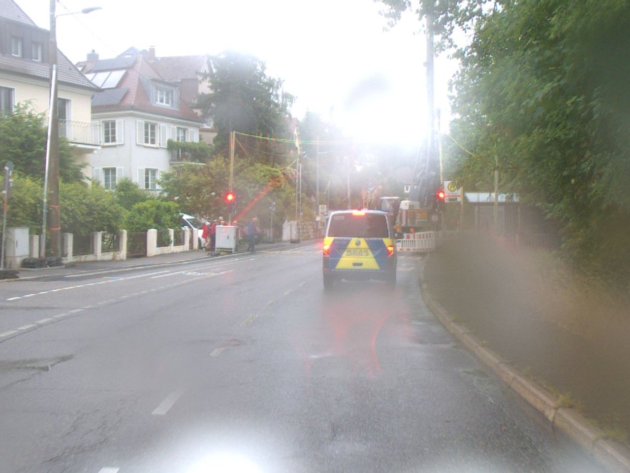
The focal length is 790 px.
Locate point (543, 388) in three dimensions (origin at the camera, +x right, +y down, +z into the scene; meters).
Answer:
(2.03, 1.29, 7.10)

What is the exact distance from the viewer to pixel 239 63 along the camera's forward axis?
6290 cm

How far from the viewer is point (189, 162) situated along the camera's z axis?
57253 mm

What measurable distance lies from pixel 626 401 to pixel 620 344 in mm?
2970

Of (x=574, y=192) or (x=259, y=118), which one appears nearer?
(x=574, y=192)

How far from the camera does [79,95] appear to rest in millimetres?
41640

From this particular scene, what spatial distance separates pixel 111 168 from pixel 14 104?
15671mm

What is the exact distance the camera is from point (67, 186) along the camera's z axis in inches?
1101

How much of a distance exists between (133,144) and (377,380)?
46.8m

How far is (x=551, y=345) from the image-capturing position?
31.9 ft

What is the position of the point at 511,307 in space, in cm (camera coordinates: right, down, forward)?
(341, 117, 1393)

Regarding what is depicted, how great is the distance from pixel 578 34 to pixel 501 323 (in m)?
3.97

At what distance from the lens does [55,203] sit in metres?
25.7

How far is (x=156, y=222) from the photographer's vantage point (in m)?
37.2

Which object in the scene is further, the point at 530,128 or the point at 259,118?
the point at 259,118

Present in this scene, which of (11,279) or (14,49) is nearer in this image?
(11,279)

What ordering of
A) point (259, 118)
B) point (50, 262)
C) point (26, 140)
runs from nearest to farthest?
point (50, 262)
point (26, 140)
point (259, 118)

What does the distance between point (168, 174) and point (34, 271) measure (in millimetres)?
24246

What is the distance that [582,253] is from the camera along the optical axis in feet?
52.6

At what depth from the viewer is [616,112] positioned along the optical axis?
26.1 feet

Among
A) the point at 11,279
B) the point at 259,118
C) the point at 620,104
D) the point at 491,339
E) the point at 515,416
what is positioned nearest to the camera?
the point at 515,416

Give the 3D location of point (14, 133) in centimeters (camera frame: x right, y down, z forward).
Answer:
(-1213, -397, 3180)

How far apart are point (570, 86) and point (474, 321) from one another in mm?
4123
